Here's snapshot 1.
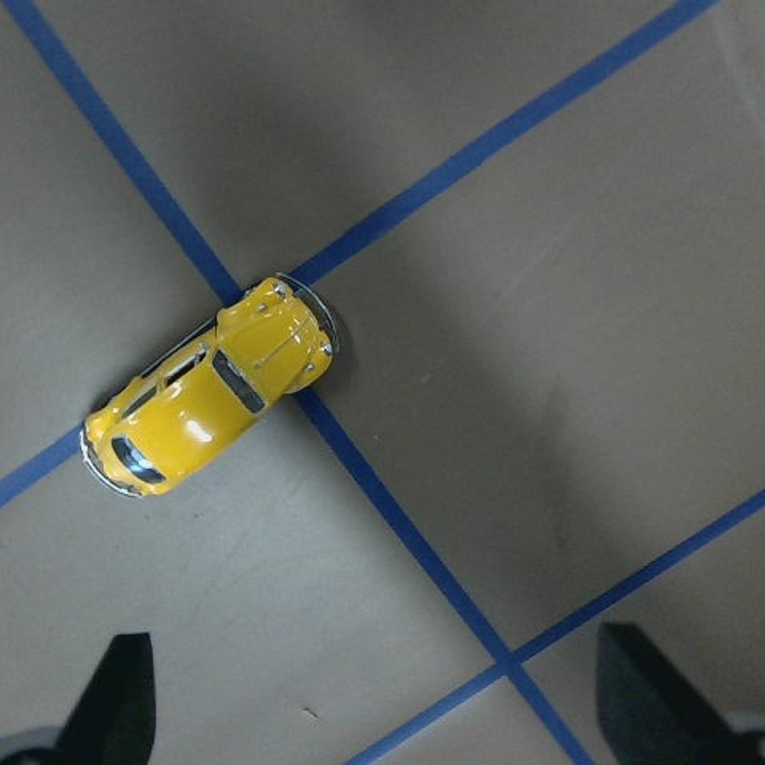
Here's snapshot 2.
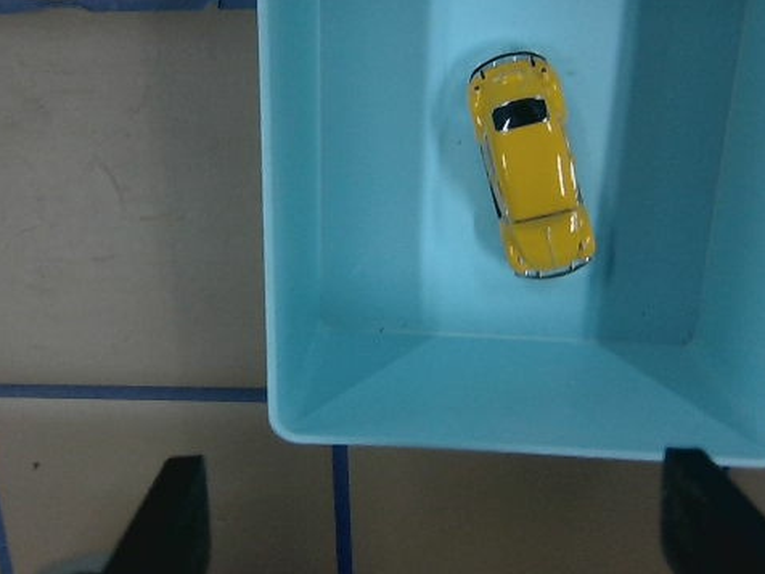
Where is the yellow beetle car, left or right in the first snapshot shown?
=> left
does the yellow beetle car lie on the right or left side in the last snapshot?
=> right
